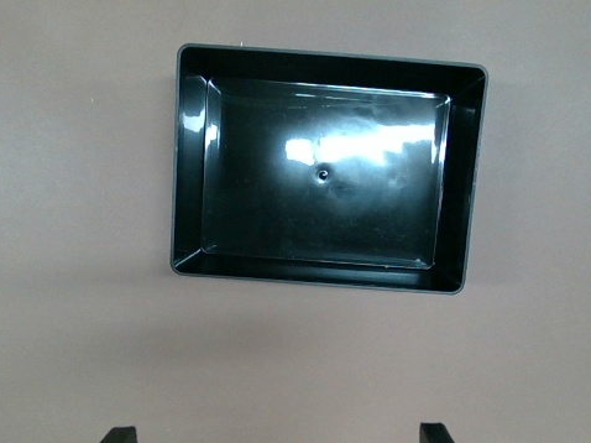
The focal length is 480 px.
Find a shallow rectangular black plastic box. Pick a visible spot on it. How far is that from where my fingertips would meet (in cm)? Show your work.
Where the fingertips would meet: at (279, 433), depth ≈ 16.4 cm
Shallow rectangular black plastic box: at (325, 167), depth ≈ 59.0 cm
Forward = object depth − fingertip depth = 59.0 − 16.4 = 42.6 cm
Right of the fingertips ≈ 2.9 cm
Down from the fingertips ≈ -17.2 cm
Straight-line distance = √(forward² + right² + down²) = √(42.6² + 2.9² + (-17.2)²) = 46.0 cm
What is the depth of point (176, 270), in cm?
50.7
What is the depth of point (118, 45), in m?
0.578
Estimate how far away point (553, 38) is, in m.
0.569
